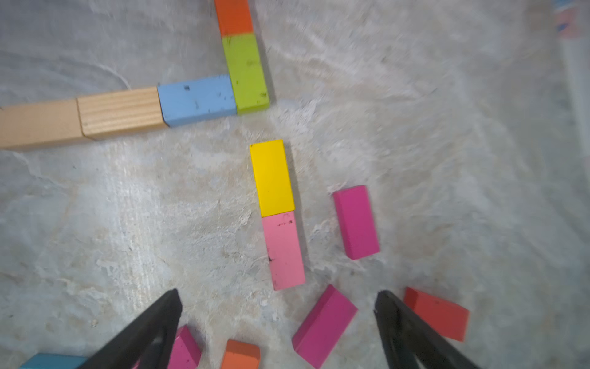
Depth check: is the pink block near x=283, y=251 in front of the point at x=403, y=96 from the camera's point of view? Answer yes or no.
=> yes
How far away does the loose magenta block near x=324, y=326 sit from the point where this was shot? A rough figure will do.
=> 0.18 metres
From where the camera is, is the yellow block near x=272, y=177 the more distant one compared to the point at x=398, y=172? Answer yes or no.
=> no
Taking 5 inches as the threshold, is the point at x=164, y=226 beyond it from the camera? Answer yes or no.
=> yes
